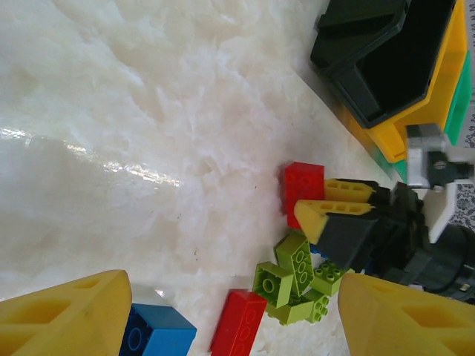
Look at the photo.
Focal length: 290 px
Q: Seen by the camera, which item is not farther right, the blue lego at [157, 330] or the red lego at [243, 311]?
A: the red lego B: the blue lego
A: B
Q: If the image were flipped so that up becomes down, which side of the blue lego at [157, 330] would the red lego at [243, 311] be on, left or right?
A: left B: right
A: B
